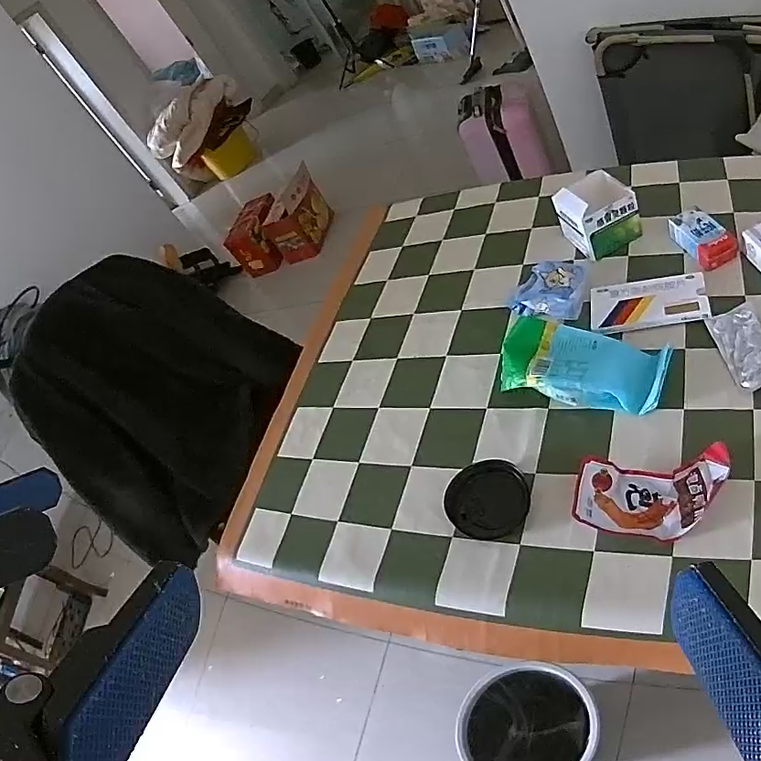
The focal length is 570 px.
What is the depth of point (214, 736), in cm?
131.2
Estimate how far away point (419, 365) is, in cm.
75.2
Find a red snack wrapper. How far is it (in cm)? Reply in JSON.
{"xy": [650, 498], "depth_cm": 51.5}
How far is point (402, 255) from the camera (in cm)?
91.0
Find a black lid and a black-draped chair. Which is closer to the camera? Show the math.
Black lid: at (487, 500), depth ~ 58.8 cm
Black-draped chair: at (137, 379), depth ~ 107.4 cm
Compare the depths: 58.8 < 107.4
Closer: black lid
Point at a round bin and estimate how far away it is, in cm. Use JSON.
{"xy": [526, 728], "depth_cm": 96.5}
